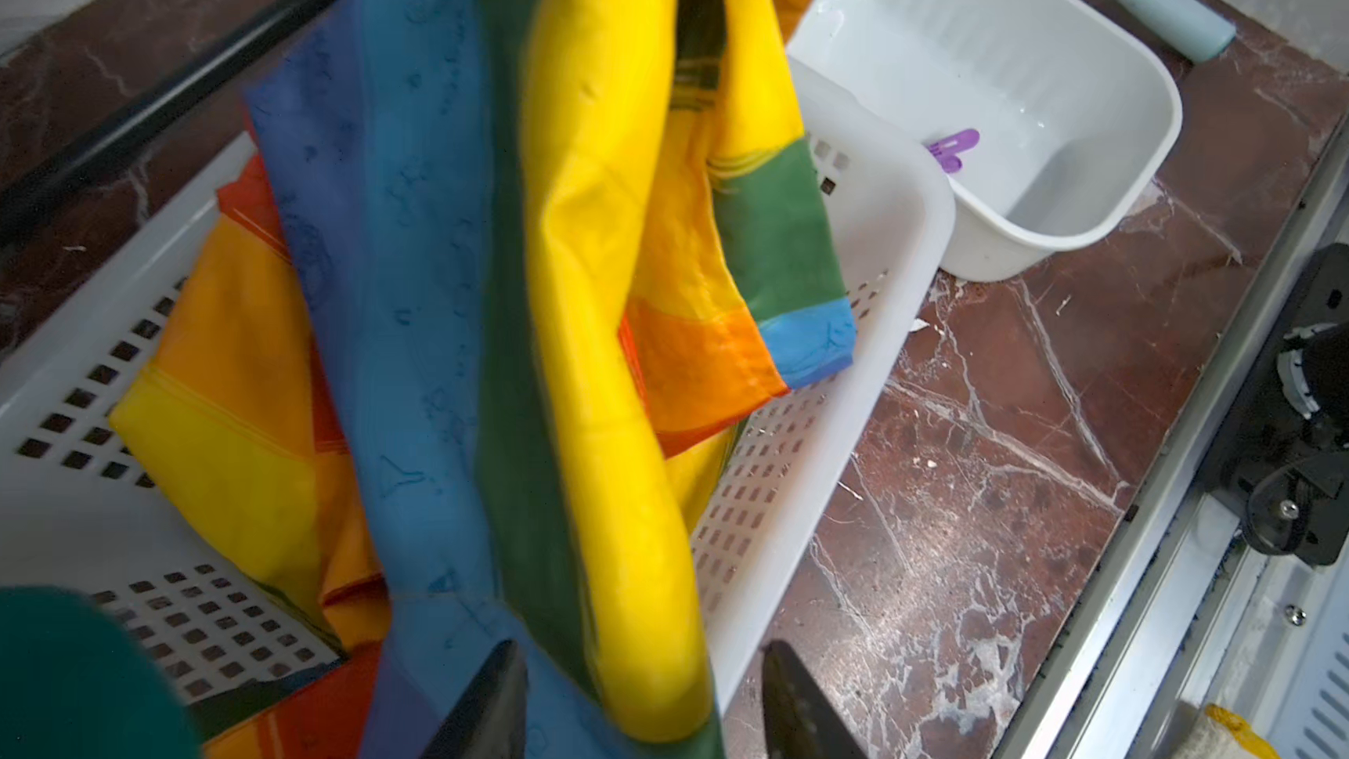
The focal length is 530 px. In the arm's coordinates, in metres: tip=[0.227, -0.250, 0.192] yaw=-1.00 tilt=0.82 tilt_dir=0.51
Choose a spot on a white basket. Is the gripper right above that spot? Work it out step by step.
White basket: at (878, 212)
Going straight down, the gripper lands at: (627, 608)
Offset right in the picture ≈ 0.113 m
Offset up in the picture ≈ 0.164 m
Picture right, in the arm's axes = (cos(yaw), sin(yaw)) = (cos(-1.00), sin(-1.00)) = (0.540, -0.841)
Picture up, in the arm's axes = (-sin(yaw), cos(yaw)) = (0.841, 0.540)
Move = offset right * picture right + offset up * picture up = 0.113 * (0.540, -0.841) + 0.164 * (0.841, 0.540) = (0.199, -0.006) m
Goal = tip + move = (0.227, -0.250) + (0.199, -0.006) = (0.426, -0.256) m
Length of the move = sqrt(0.199^2 + (-0.006)^2) = 0.199 m
Lined up (within 0.02 m)? 0.199 >= 0.02, so no
